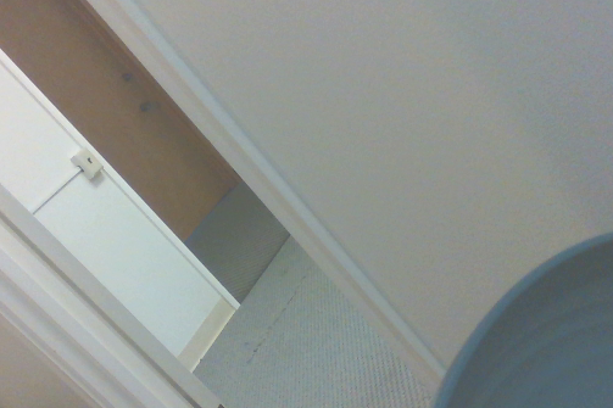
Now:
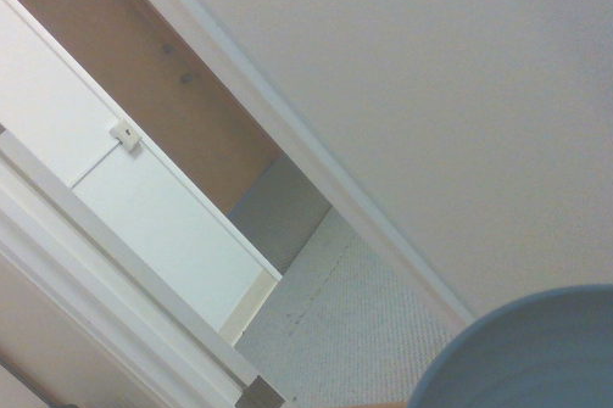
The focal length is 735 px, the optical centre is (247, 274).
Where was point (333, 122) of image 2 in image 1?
[306, 174]
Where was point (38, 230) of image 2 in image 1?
[6, 261]
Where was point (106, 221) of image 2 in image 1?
[66, 247]
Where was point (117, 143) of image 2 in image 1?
[79, 170]
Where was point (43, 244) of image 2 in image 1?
[11, 274]
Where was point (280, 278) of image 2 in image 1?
[238, 306]
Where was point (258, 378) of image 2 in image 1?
[220, 407]
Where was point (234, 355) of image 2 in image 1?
[197, 384]
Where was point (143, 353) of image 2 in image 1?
[107, 383]
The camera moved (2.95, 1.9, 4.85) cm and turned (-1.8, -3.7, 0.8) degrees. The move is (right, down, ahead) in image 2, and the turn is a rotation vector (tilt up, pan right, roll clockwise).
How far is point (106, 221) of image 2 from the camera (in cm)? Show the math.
In image 1: (66, 247)
Lens distortion: small
Corrected for the turn = (66, 247) rotated by (1.8, 3.7, -0.8) degrees = (115, 227)
Disparity in x = 115 - 106 = 9 px, too small to triangulate
Depth ~ 279.4 cm
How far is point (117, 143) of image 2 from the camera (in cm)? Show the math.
In image 1: (79, 170)
Lens distortion: small
Corrected for the turn = (79, 170) rotated by (1.8, 3.7, -0.8) degrees = (126, 150)
Disparity in x = 126 - 117 = 9 px, too small to triangulate
Depth ~ 296.7 cm
